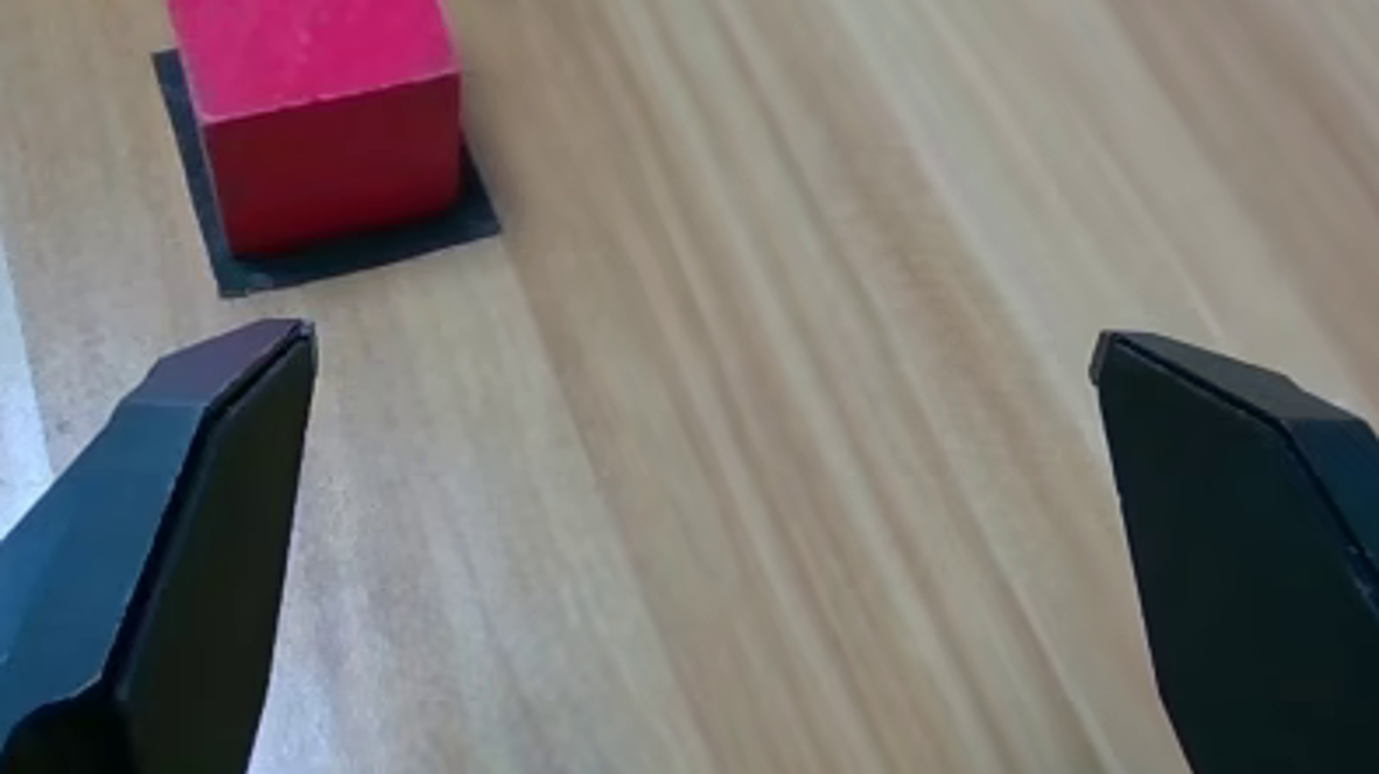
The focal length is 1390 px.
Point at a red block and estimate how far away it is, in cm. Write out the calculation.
Pixel: (320, 64)
Endpoints: (191, 94), (450, 35)
Size in pixels = √((450 - 191)² + (94 - 35)²) = 266 px
Real size ≈ 4.0 cm
Depth = focal length × real size / size in pixels = 1390 × 4.0 / 266 = 20.9 cm
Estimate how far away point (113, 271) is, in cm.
23.2
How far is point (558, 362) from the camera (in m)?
0.233
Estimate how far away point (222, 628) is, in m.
0.097
